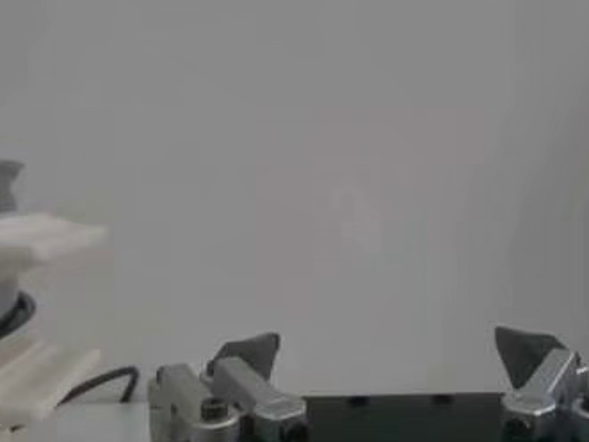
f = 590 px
the surface at (356, 389) depth (from camera)	583mm
the surface at (431, 150) depth (from camera)	575mm
the surface at (486, 120) depth (from camera)	574mm
the surface at (395, 138) depth (from camera)	575mm
the surface at (32, 350) depth (from camera)	293mm
the surface at (449, 29) depth (from camera)	569mm
the surface at (410, 195) z distance from camera	577mm
